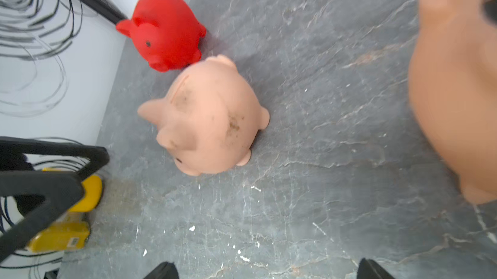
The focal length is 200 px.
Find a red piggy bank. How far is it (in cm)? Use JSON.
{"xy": [165, 31], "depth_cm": 31.4}
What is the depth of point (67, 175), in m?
0.11
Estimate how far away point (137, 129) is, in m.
0.45
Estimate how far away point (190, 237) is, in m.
0.28
